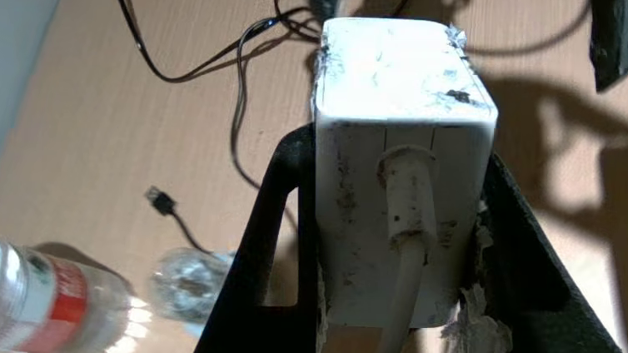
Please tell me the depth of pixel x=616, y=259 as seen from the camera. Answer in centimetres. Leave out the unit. 35.1
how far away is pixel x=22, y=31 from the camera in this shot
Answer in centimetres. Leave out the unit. 58.2
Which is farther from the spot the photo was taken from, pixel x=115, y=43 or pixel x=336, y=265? pixel x=115, y=43
